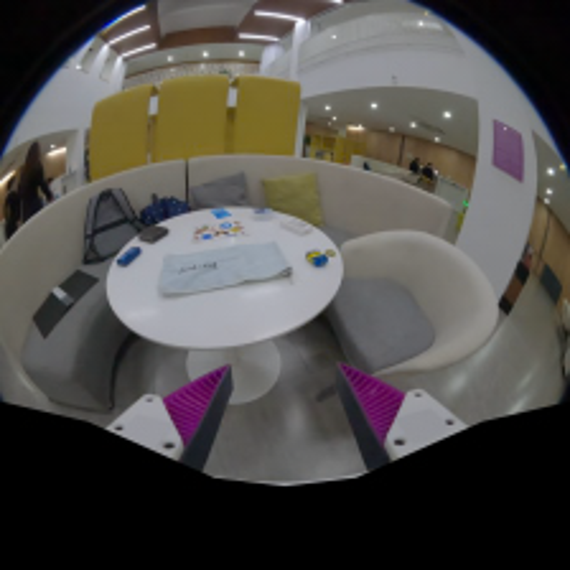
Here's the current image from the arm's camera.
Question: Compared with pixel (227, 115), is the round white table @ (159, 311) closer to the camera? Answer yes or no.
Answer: Yes.

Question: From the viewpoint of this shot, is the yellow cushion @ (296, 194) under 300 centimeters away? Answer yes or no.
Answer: Yes.

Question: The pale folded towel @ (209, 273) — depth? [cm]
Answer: 58.2 centimeters.

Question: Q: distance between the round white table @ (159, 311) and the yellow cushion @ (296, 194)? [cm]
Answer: 131.4 centimeters.

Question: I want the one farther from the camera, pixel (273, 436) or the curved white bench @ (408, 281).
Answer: The curved white bench @ (408, 281).

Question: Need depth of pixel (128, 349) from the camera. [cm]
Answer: 106.7 centimeters.

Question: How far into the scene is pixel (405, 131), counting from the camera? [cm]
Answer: 594.7 centimeters.

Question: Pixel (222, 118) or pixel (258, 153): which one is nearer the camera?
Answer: Pixel (222, 118).

